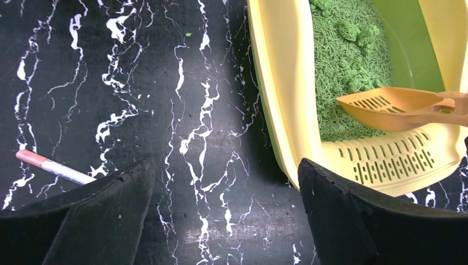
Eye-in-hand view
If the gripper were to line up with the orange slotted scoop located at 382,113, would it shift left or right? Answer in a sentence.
Relative to the gripper, the orange slotted scoop located at 382,113 is on the right.
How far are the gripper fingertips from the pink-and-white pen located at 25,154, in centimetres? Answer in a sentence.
Measured from the fingertips, the pink-and-white pen located at 25,154 is 27.0 cm away.
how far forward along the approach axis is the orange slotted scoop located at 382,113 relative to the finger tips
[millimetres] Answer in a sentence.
The forward distance from the fingertips along the gripper's pointing direction to the orange slotted scoop located at 382,113 is 116 mm.
